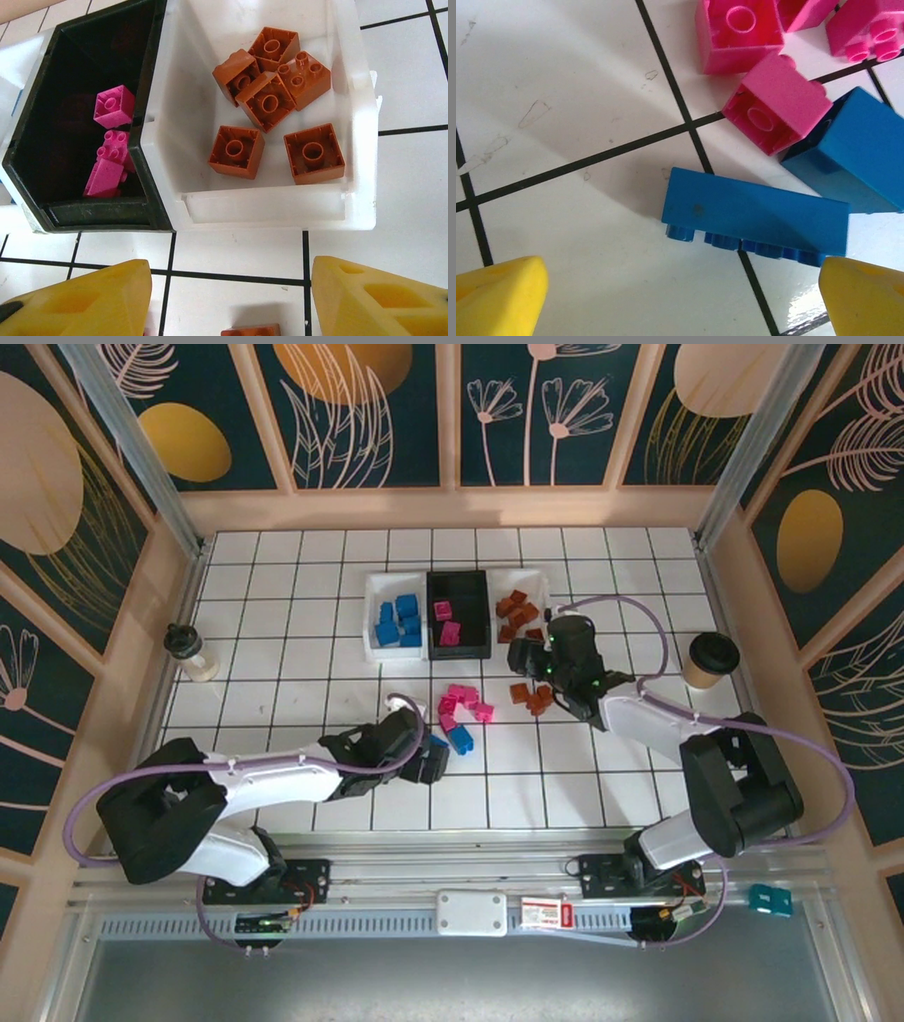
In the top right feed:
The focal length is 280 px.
what in-plane offset gets the end effector aligned with the long blue plastic brick at 757,219 in the wrist cam view Answer: right: 0.025 meters and up: 0.016 meters
How far is the long blue plastic brick at 757,219 in front of your fingers, counting only the direction they point? Answer: approx. 0.007 meters
left or right of the gripper, the magenta pink brick at 775,105? Answer: right
In the gripper's frame, what's the up/down move from the current aim to the magenta pink brick at 775,105? Answer: up: 0.049 meters
